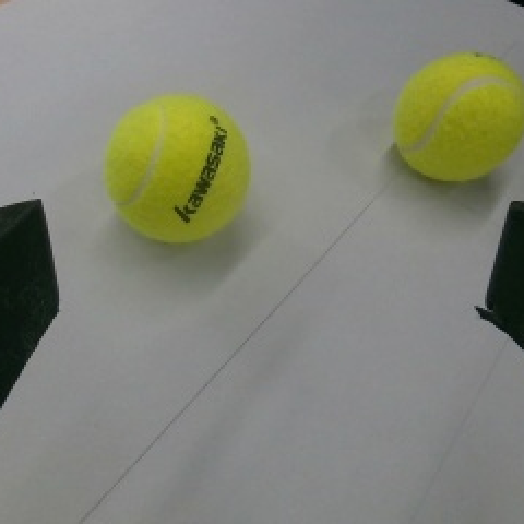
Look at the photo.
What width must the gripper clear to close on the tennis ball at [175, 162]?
6.0 cm
